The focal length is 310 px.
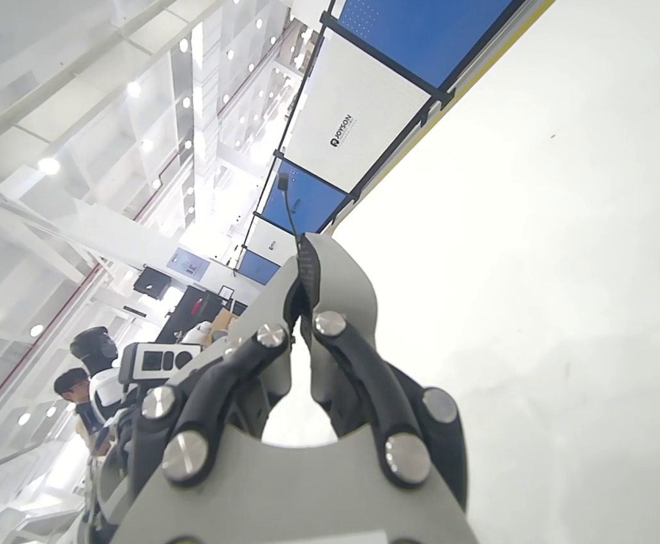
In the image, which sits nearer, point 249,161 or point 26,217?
point 26,217

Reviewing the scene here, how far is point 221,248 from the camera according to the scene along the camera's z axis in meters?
8.162

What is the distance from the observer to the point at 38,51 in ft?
15.325

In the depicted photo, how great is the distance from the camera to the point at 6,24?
4.062 metres

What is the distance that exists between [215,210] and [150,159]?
2.194 meters

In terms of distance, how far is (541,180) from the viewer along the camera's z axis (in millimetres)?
227

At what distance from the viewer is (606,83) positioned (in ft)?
0.697

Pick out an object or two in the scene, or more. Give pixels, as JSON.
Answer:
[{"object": "zip tie", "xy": [290, 206]}]

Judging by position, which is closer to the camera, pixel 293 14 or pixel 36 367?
pixel 36 367

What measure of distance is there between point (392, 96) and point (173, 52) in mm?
7318

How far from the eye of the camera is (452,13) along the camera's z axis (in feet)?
5.995

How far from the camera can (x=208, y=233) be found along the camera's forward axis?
817.6 centimetres

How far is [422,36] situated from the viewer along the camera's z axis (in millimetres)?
1965

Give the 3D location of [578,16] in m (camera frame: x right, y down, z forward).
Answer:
(0.228, -0.237, 0.272)

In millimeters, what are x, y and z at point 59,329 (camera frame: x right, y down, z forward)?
(-6858, 1448, 6764)

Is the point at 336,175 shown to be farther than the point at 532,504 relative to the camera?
Yes

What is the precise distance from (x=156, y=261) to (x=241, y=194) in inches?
158.25

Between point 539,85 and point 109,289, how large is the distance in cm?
966.2
